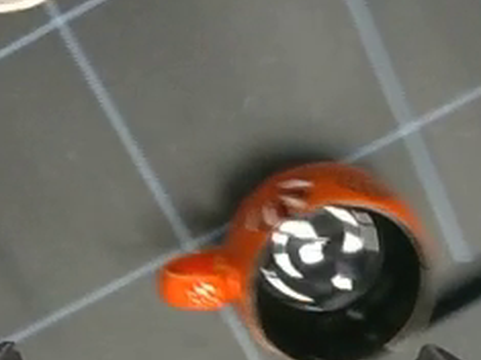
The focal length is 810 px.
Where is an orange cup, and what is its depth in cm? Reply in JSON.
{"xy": [318, 338], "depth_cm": 33.6}
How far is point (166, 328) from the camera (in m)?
0.372
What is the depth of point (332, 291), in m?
0.351
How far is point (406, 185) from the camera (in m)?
0.360
